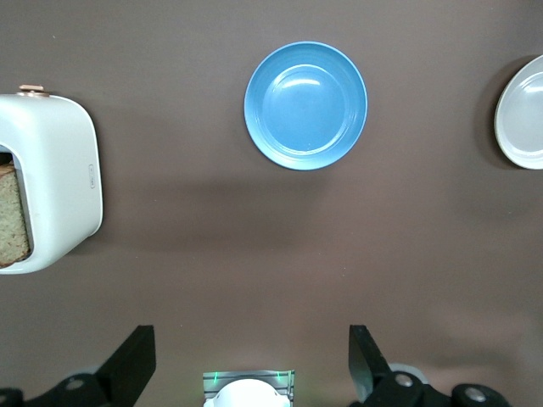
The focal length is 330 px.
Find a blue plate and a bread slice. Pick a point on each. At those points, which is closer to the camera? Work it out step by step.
Blue plate: pixel (306, 97), depth ≈ 54.0 cm
Bread slice: pixel (13, 237), depth ≈ 38.9 cm
Depths: 38.9 < 54.0
Answer: bread slice
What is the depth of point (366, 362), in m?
0.120
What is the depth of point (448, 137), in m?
0.585
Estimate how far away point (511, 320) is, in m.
0.717
